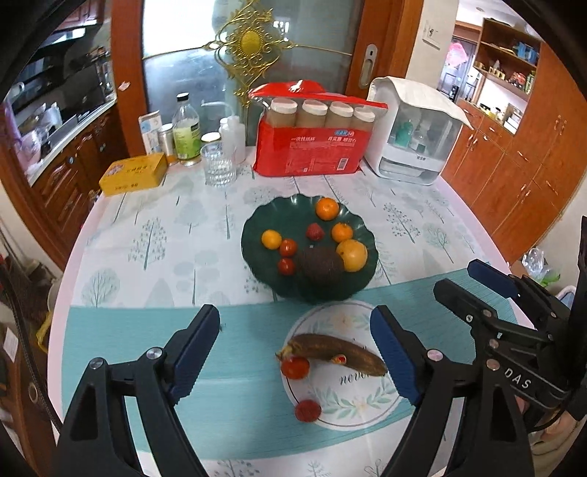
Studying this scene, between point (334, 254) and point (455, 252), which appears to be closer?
point (334, 254)

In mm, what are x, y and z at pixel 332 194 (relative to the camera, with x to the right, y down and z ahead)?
(96, -128, 521)

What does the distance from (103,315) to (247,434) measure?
297 millimetres

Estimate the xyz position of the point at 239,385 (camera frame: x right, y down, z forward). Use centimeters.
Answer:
(-7.0, 18.1, 25.4)

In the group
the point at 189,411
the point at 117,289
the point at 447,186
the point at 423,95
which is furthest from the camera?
the point at 447,186

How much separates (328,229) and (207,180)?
0.985 ft

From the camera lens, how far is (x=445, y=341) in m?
0.316

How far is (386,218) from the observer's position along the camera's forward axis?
0.493 metres

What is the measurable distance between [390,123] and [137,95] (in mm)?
692

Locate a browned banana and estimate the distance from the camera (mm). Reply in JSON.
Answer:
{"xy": [336, 354], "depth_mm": 268}

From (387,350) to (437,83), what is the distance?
90.7 centimetres

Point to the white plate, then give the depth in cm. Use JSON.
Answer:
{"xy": [352, 407], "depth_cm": 24.7}

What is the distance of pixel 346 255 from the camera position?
0.352m

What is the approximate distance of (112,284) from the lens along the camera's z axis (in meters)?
0.307

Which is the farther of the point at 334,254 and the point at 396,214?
the point at 396,214

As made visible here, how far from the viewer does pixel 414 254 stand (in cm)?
43.5

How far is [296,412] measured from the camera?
225 mm

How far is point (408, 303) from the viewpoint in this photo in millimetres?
360

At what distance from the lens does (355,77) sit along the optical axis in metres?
0.522
